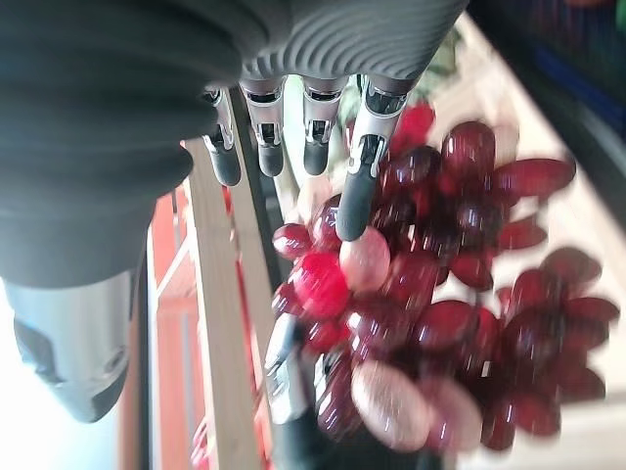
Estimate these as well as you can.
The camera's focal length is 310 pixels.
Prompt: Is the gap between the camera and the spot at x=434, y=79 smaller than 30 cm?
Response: no

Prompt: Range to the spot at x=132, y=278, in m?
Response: roughly 0.069 m

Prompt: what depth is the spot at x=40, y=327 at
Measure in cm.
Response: roughly 6.1 cm

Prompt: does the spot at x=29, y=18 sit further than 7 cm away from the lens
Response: no

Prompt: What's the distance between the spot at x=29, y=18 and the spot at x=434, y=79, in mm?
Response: roughly 504 mm

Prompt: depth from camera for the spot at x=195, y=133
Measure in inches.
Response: roughly 2.4 in

